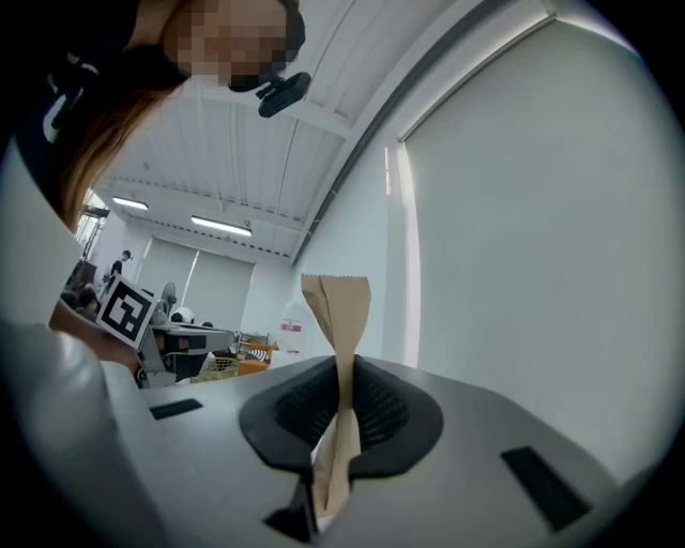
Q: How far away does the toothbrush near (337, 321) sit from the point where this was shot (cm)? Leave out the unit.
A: 10.7
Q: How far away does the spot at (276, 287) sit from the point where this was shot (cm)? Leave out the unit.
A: 425.2
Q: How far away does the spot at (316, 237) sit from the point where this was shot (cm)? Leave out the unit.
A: 243.8
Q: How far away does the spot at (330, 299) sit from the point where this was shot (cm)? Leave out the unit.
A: 10.9
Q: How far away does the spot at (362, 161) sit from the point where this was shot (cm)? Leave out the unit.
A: 133.4
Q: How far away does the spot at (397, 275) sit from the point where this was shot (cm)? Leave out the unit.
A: 66.1
